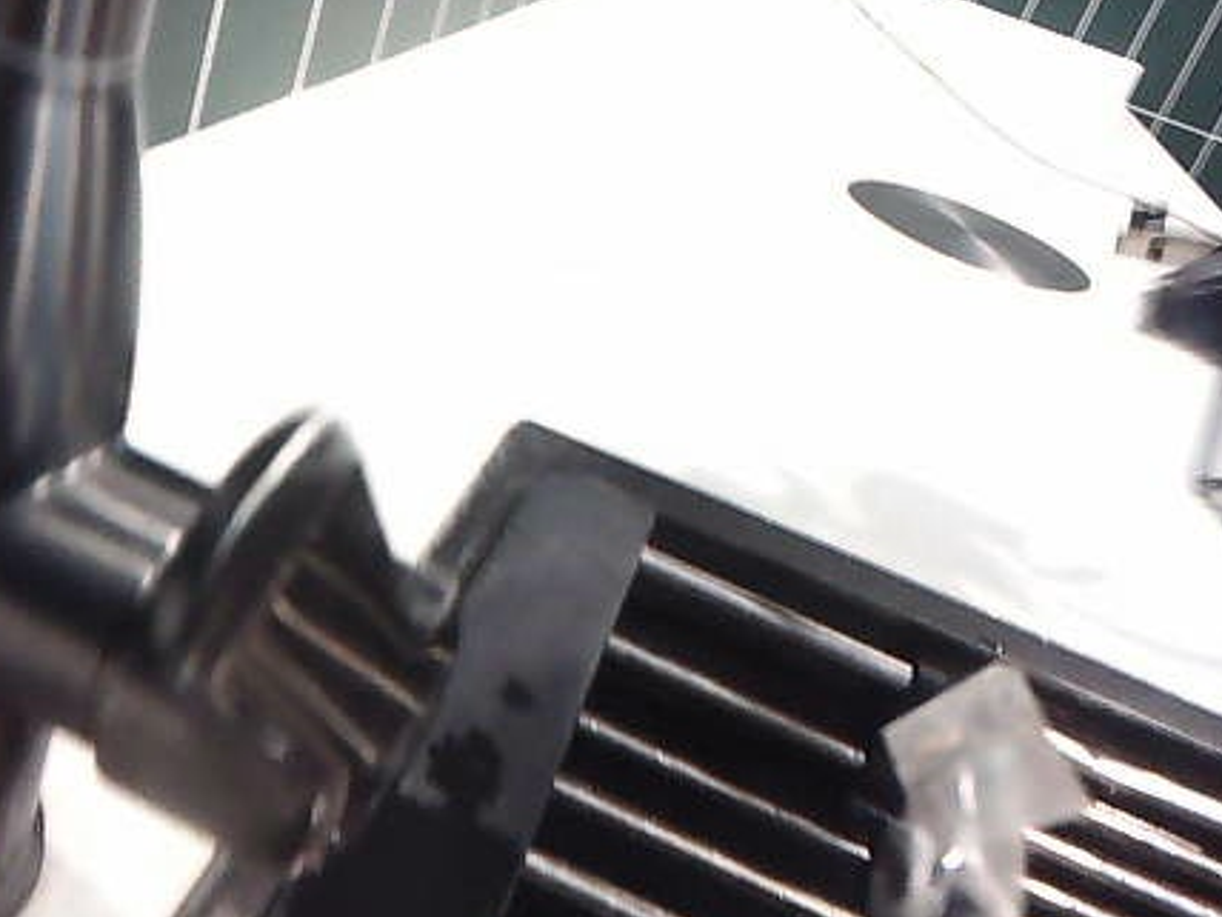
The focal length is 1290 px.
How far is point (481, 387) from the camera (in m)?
0.442
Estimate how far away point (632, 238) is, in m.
0.634
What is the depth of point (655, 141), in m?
0.821
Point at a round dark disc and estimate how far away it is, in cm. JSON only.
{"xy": [966, 232], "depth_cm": 86.3}
